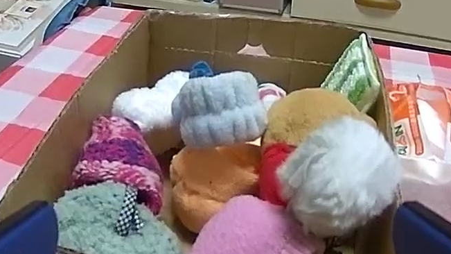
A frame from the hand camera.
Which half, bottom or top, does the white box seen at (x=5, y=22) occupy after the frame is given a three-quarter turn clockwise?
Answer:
bottom
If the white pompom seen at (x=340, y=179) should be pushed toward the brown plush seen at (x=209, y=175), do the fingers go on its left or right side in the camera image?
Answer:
right
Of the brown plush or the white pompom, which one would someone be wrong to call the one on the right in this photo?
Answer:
the brown plush
